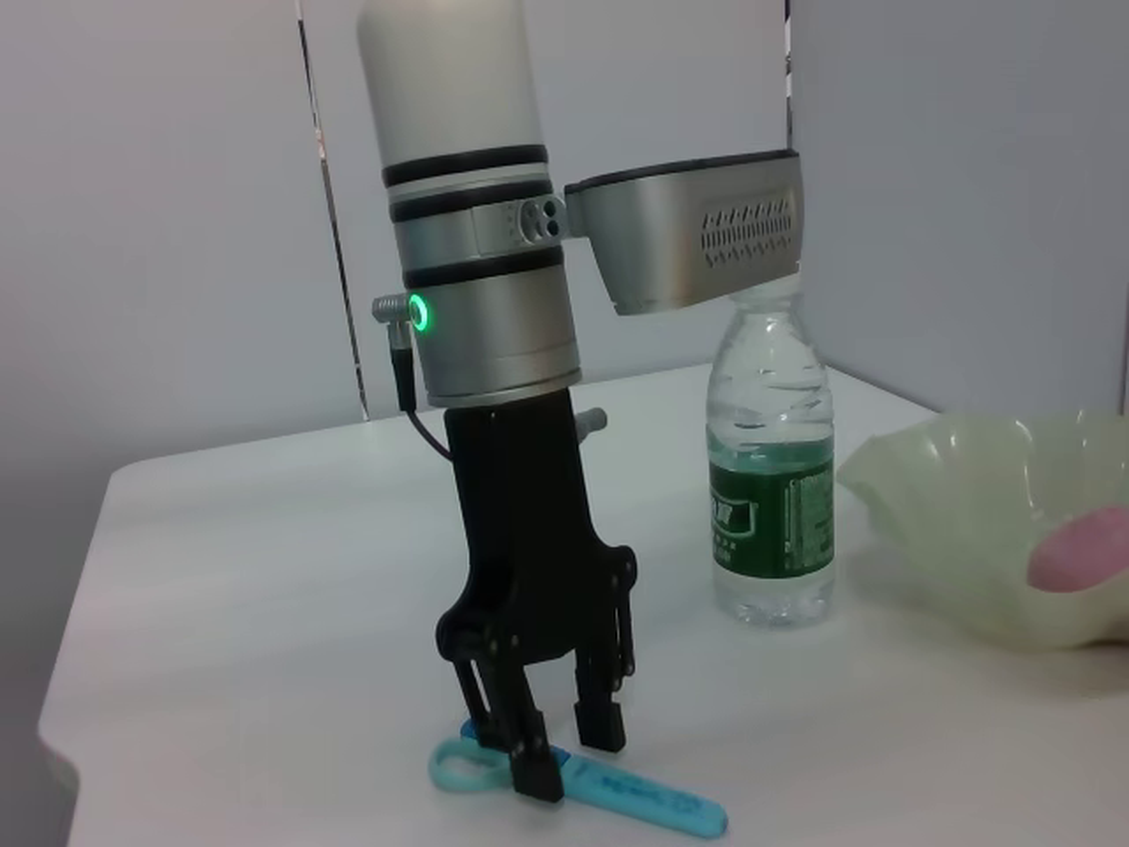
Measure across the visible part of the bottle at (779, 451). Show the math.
Real span ≈ 5.7 cm
Edge pixels: (710, 451), (833, 451)
Span in the image = 833 − 710 = 123 px
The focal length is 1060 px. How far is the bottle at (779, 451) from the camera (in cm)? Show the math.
Distance = focal length × real span ÷ span in the image = 1060 × 5.7 ÷ 123 = 49.1 cm
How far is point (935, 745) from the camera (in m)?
0.43
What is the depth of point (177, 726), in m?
0.48
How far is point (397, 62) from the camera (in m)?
0.33
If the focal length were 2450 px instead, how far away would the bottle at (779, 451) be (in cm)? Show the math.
Distance = focal length × real span ÷ span in the image = 2450 × 5.7 ÷ 123 = 113.5 cm
